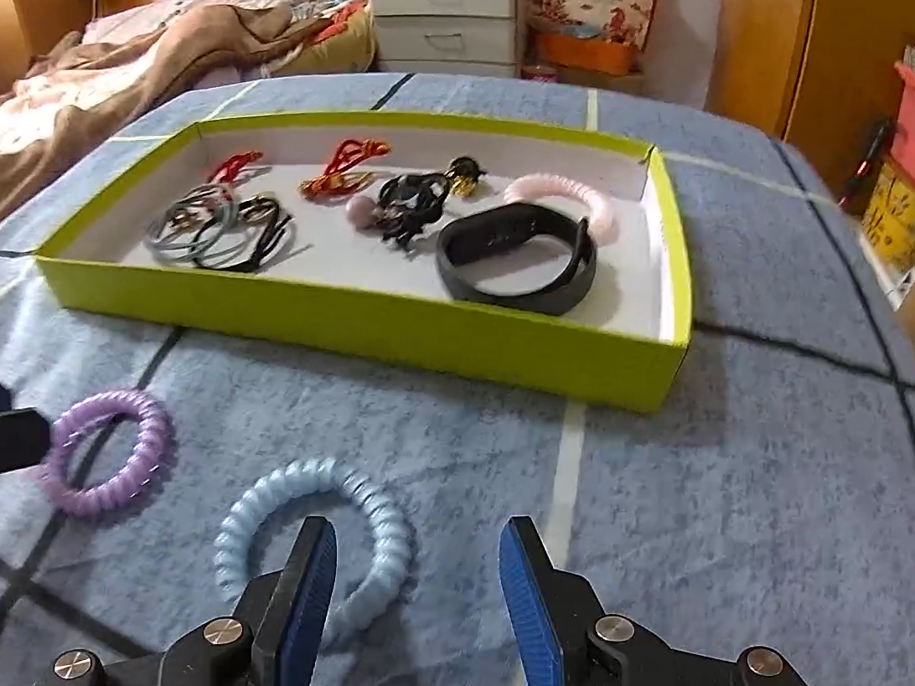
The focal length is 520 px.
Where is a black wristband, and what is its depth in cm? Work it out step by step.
Location: (503, 228)
Edge pixels: (437, 241), (596, 268)
Size in the image = √((596 - 437)² + (268 - 241)²) = 161 px
Physical size ≈ 6.0 cm
Distance = focal length · physical size / size in the image = 520 · 6.0 / 161 = 19.4 cm
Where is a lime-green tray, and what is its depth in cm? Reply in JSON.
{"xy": [564, 357], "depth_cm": 14.6}
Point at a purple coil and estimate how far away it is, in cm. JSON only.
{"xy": [140, 405], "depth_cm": 16.4}
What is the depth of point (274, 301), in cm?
16.4
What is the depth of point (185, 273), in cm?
16.5
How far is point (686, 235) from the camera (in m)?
0.218
